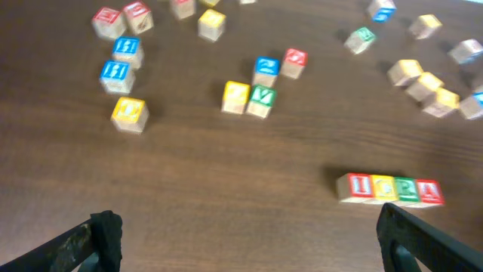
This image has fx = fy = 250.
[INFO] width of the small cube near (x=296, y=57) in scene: 3.2 centimetres
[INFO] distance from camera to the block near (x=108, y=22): 34.9 centimetres
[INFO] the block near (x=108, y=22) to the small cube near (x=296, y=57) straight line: 27.9 centimetres
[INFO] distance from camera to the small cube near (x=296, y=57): 37.2 centimetres
